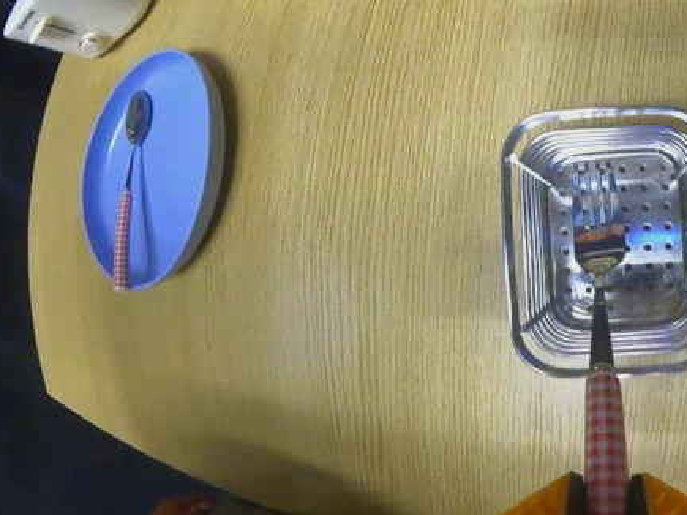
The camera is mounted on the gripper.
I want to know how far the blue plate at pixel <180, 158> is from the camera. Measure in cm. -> Around 41.3 centimetres.
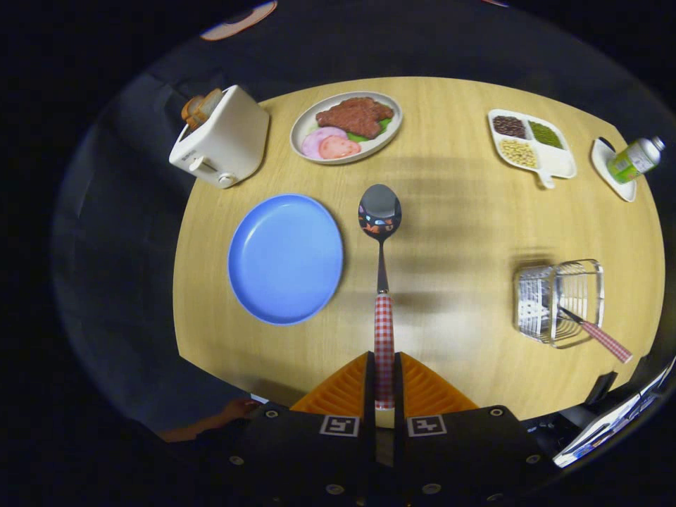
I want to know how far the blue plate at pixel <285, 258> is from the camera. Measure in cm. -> Around 35.0 centimetres.
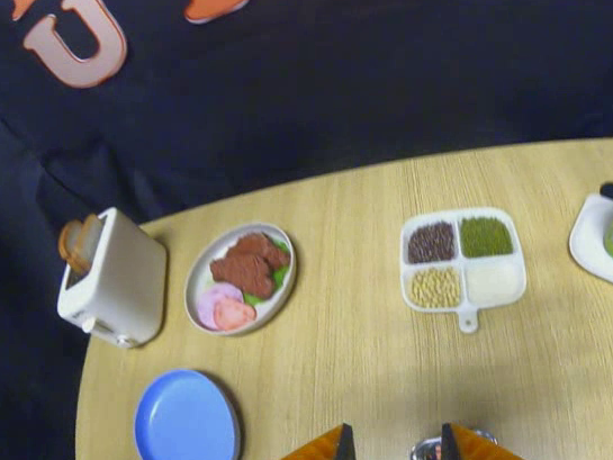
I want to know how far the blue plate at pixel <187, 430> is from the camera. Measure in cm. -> Around 43.3 centimetres.
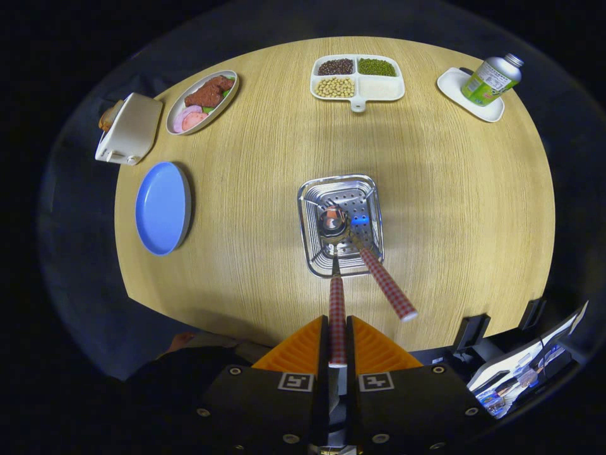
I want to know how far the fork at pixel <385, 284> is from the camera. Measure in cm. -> Around 13.5 centimetres.
